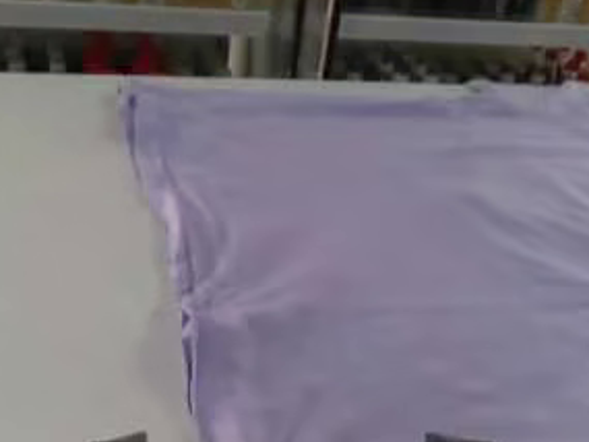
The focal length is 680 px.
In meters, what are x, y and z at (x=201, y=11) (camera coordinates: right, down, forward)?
(-0.147, -0.324, 1.085)

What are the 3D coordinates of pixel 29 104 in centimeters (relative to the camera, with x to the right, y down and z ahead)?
(-20.3, -8.9, 51.8)

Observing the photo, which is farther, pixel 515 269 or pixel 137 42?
pixel 137 42

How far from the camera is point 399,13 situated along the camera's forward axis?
1207 mm

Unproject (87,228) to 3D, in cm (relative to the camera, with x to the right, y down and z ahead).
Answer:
(-12.0, 0.4, 38.8)

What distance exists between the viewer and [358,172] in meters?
0.496

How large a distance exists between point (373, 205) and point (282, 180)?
64 mm

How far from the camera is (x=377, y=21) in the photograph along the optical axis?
1.184 meters

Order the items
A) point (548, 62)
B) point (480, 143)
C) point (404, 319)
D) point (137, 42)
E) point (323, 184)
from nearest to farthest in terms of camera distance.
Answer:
point (404, 319), point (323, 184), point (480, 143), point (137, 42), point (548, 62)

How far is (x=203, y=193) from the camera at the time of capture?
17.36 inches

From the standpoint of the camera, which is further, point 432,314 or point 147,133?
point 147,133

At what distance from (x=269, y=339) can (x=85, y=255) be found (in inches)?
4.60

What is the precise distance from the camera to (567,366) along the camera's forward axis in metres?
0.337

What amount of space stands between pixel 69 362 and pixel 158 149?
0.220 meters

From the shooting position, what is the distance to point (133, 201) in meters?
0.420

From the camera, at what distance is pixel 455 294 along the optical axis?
38.0 cm

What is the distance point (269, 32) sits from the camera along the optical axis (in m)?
1.141

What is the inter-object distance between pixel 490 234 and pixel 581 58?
1.269m

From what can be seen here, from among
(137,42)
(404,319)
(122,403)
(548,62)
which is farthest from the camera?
(548,62)

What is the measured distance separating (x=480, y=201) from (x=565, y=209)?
6.2 cm

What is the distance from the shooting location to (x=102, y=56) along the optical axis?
1168mm

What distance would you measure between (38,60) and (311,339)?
105.2 centimetres

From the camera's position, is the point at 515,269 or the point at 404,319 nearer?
the point at 404,319
